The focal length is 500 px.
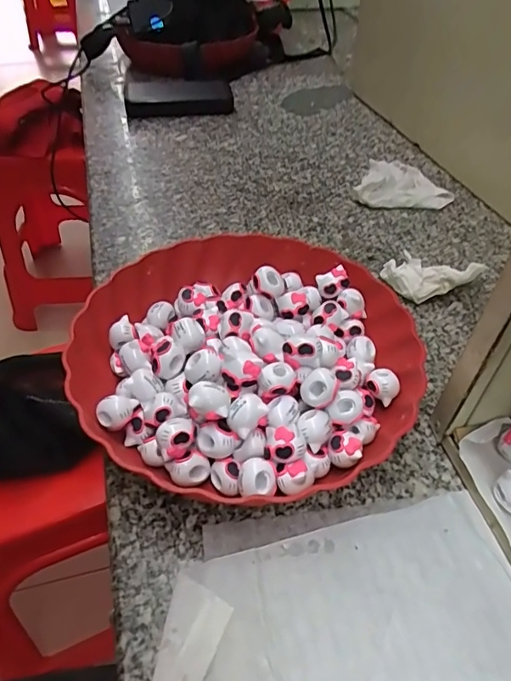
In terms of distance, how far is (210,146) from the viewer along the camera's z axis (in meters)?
0.704

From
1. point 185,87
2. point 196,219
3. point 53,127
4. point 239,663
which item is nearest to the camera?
point 239,663

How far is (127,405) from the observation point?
329 millimetres

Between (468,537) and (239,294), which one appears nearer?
(468,537)

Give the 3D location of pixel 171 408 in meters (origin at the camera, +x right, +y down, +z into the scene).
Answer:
(-0.053, 0.043, 0.318)

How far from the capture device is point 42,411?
0.611 m

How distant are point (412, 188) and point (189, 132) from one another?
1.137ft

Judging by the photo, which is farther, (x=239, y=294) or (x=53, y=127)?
(x=53, y=127)

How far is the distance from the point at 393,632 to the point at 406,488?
3.53 inches

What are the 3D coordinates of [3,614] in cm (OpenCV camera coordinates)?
(-31.6, 34.4, 63.2)

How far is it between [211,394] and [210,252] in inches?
7.03

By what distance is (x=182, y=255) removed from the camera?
1.440 feet

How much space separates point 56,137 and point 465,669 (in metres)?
1.449

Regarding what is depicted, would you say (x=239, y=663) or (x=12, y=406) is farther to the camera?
(x=12, y=406)

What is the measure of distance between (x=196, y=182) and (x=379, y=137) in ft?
0.976

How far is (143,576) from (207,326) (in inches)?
6.77

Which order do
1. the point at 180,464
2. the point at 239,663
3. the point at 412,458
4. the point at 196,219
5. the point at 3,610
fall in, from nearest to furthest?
the point at 239,663, the point at 180,464, the point at 412,458, the point at 196,219, the point at 3,610

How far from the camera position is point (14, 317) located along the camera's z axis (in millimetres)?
1584

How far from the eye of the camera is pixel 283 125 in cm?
77.2

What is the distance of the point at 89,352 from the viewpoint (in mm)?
365

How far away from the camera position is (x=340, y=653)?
0.858 ft

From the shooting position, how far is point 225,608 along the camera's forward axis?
10.79 inches

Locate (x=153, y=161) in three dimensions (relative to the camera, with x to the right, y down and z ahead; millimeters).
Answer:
(-133, -233, 655)
